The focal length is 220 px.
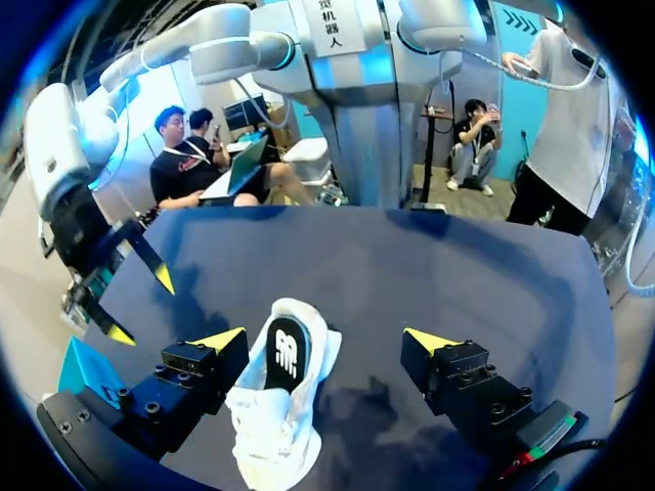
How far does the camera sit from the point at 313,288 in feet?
1.279

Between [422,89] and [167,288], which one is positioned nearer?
[167,288]

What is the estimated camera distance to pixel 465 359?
6.3cm

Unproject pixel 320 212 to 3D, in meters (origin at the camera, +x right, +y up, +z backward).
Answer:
(-0.012, 0.096, -0.536)

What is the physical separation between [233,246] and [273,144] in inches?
94.64

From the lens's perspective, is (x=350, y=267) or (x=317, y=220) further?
(x=317, y=220)

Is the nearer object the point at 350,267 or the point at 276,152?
the point at 350,267

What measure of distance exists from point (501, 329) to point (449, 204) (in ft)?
5.304

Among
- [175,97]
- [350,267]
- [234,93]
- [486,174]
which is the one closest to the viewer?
[350,267]

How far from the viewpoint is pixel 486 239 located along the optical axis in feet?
1.251

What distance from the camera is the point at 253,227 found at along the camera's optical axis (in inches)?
21.62

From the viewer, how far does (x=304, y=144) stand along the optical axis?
5.731 feet

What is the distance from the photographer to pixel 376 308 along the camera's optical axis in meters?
0.342

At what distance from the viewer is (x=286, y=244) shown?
0.483 m

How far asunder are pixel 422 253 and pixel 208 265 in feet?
1.617

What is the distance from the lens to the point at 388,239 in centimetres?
43.5

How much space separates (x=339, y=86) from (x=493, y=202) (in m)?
1.838

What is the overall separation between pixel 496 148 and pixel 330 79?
69.06 inches

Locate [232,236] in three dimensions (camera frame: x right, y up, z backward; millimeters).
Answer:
(-248, 37, -542)

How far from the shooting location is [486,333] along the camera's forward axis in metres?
0.261

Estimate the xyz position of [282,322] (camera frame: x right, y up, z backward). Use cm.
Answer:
(-5.2, -8.8, -25.0)

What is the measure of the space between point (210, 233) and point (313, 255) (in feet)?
1.147

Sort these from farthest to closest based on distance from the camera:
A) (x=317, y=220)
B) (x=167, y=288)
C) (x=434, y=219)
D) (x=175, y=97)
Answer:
(x=175, y=97) → (x=317, y=220) → (x=434, y=219) → (x=167, y=288)
